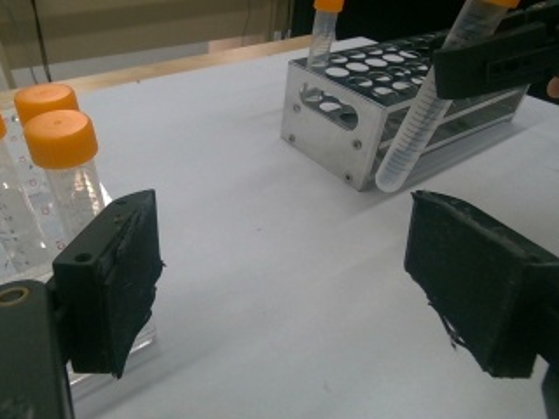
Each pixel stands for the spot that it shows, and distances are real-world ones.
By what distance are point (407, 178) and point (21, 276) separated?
0.289 meters

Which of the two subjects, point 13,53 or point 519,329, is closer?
point 519,329

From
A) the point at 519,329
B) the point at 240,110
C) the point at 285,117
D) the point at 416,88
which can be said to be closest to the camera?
the point at 519,329

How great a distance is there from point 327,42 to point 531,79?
0.559 feet

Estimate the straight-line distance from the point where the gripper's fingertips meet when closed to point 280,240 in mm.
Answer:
148

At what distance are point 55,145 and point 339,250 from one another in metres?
0.190

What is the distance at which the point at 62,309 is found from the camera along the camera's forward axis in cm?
6.5

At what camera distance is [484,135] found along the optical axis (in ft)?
1.332

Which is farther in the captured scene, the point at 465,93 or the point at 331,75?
the point at 331,75

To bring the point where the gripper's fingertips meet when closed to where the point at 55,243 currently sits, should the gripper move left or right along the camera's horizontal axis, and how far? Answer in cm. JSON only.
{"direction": "left", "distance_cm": 8.8}

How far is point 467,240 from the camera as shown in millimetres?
84

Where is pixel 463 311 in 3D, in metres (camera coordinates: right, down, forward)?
(0.039, 0.022, 0.085)

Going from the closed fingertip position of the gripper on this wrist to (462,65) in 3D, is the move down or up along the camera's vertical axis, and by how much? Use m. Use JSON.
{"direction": "up", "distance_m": 0.063}

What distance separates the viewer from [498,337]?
0.075m

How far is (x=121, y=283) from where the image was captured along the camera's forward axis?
7.3 centimetres

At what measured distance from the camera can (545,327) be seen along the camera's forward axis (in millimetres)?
71

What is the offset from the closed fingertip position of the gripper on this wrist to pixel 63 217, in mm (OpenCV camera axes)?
(-77, 1, 18)

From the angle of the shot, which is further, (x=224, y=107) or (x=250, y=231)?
(x=224, y=107)

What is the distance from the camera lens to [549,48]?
0.517 feet

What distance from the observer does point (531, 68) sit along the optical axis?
16.3 cm

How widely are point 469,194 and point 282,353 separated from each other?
8.56 inches

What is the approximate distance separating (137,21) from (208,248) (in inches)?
59.52

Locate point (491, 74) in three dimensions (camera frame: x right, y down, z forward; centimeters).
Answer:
(8.8, -5.6, 16.6)

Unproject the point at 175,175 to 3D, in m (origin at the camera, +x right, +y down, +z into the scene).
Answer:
(-0.085, -0.028, 0.302)

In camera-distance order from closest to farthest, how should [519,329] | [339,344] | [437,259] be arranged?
[519,329]
[437,259]
[339,344]

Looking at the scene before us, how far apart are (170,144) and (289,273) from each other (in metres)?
0.176

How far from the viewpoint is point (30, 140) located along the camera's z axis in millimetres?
109
